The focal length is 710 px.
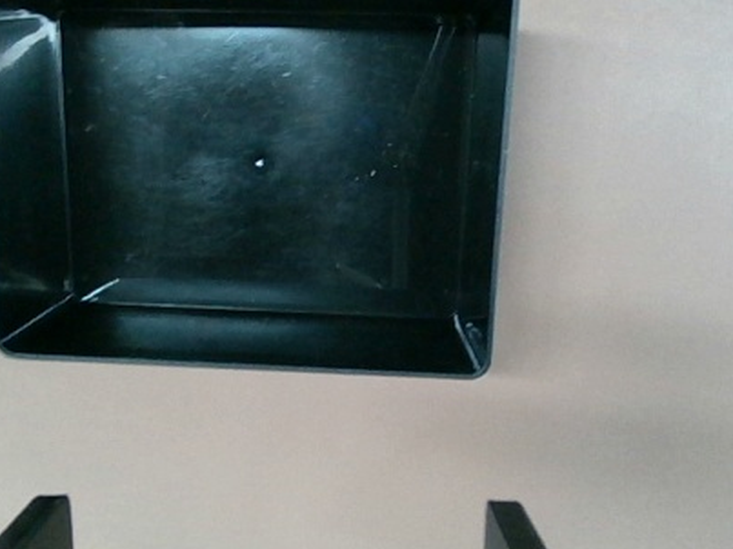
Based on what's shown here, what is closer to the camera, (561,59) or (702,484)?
(561,59)

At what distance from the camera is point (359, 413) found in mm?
556

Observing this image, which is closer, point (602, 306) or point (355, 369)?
point (355, 369)

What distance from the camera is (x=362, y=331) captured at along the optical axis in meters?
0.51

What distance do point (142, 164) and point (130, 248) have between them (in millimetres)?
66

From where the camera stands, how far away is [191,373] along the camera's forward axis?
553 millimetres

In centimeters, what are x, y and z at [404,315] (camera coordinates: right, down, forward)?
(2.8, 3.1, 53.8)

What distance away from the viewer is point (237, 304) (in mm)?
540

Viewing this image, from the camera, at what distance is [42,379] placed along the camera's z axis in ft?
1.83

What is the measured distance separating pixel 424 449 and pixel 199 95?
1.056ft

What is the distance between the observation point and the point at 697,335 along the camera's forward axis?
0.54 metres

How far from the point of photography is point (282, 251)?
0.53m

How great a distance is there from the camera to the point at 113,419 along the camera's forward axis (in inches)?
22.16

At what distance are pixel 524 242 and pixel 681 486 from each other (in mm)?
232

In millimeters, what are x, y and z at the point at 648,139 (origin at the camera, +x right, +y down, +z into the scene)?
(199, -96, 506)

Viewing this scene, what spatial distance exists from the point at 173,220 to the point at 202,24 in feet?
0.48

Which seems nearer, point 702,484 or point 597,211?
point 597,211

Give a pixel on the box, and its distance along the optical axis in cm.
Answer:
(246, 169), 51.7 cm
